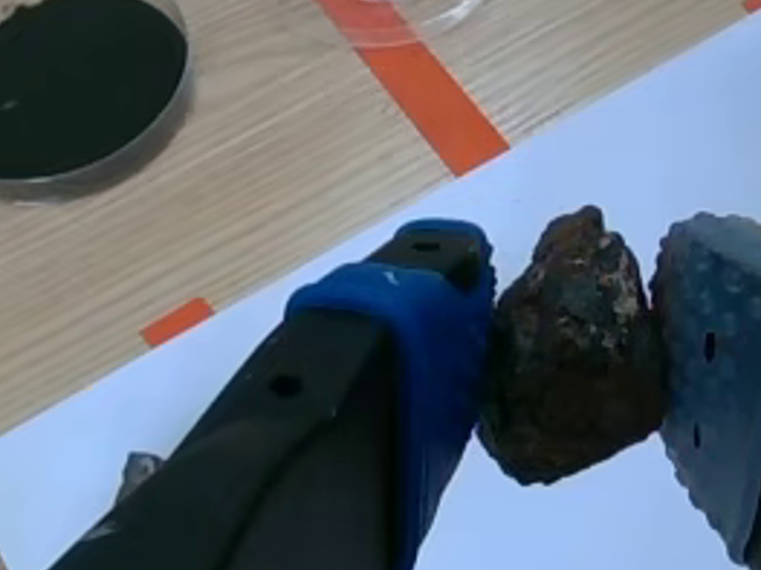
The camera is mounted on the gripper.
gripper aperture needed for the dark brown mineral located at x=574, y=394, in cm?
Probably around 2.0 cm.
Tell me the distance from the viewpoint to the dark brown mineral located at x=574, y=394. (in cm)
It's roughly 13.0 cm from the lens.
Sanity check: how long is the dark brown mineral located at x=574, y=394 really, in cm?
I'd say 3.0 cm.
